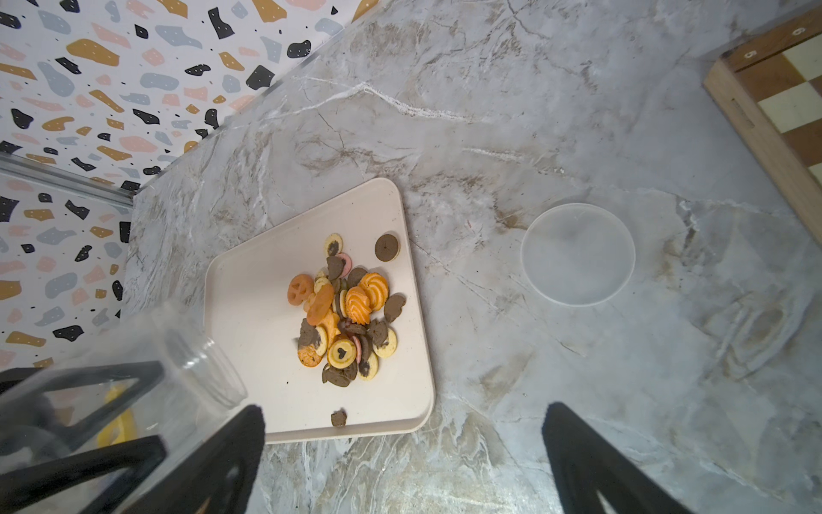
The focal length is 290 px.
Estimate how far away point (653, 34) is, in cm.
26.0
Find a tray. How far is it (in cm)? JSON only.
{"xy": [252, 322], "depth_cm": 42.9}
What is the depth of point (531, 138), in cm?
29.3
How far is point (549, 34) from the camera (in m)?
0.305
